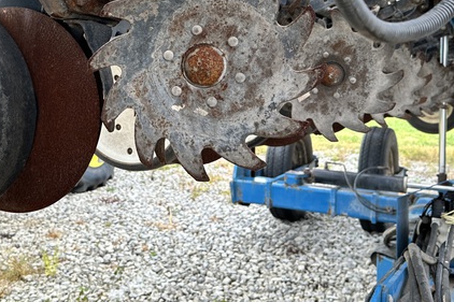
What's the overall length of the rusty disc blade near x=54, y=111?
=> 1.1 feet or so.
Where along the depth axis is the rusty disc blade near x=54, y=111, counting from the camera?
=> 6.3 feet from the camera.
